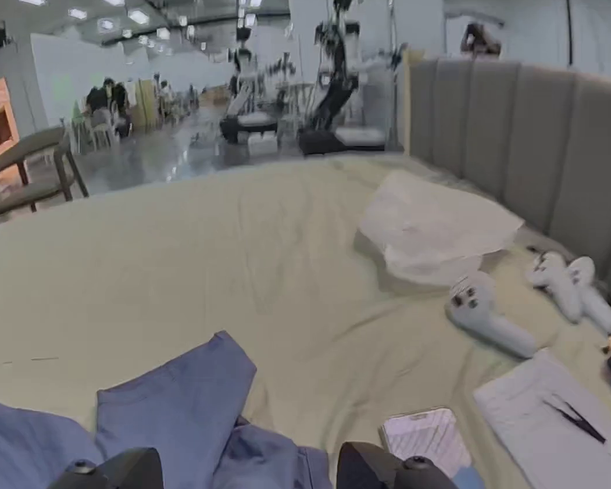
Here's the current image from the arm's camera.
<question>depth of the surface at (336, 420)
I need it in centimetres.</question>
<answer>27.1 centimetres</answer>
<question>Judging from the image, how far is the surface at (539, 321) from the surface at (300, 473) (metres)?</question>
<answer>0.383 metres</answer>
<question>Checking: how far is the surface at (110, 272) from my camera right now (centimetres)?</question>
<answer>50.5 centimetres</answer>
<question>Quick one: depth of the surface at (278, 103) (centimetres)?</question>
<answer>434.7 centimetres</answer>
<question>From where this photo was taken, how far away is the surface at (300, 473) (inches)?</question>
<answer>8.3 inches</answer>
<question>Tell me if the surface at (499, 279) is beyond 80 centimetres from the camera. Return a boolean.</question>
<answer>False</answer>
